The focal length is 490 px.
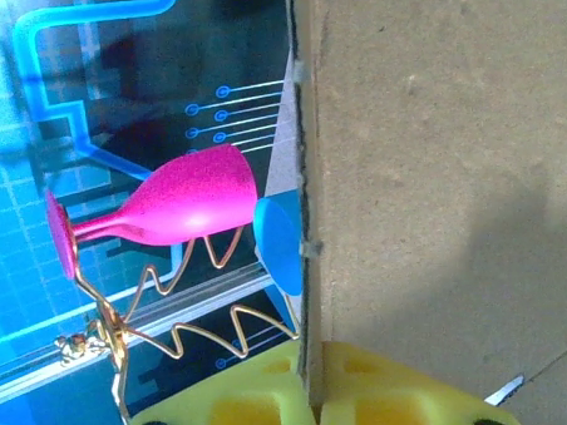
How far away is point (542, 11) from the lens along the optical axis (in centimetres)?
12.5

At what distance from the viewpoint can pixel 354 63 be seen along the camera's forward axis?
0.098 m

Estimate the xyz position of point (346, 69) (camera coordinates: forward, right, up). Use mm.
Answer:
(97, 13, 29)

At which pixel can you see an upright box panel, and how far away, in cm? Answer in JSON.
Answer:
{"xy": [462, 132], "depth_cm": 12.0}

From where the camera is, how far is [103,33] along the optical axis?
474 millimetres

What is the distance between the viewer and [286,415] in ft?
0.227

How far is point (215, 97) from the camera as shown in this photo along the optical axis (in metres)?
0.599

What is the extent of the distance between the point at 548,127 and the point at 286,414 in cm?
11.7

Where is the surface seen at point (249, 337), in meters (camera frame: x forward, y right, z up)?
(0.883, -0.060, -0.220)

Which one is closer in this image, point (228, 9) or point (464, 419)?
point (464, 419)

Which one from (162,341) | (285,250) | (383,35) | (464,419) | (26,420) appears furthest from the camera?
(162,341)

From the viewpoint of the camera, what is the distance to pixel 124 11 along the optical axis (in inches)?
18.39

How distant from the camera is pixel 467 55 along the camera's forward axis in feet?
0.379

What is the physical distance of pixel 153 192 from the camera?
442 millimetres

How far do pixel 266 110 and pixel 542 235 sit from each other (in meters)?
0.540

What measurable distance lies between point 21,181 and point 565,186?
0.553 metres

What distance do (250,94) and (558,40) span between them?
1.693 feet

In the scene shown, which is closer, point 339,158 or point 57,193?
point 339,158
